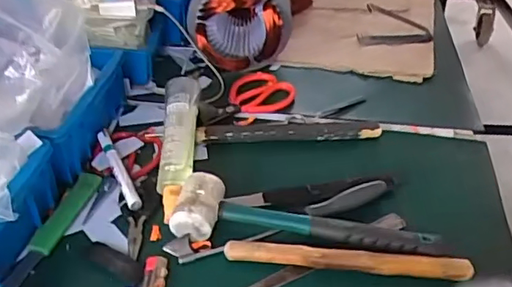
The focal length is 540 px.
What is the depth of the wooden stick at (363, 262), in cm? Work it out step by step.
Endpoints: (223, 249), (474, 270)
Physical size ≈ 25.9 cm
Size in pixels = sqrt((474 - 223)^2 + (270 - 249)^2) = 252 px
Distance from the camera = focal length * physical size / size in pixels = 540 * 25.9 / 252 = 55.5 cm
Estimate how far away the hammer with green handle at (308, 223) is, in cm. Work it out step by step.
Endpoints: (168, 223), (441, 240)
Physical size ≈ 29.0 cm
Size in pixels = sqrt((441 - 168)^2 + (240 - 223)^2) = 274 px
Distance from the camera = focal length * physical size / size in pixels = 540 * 29.0 / 274 = 57.2 cm
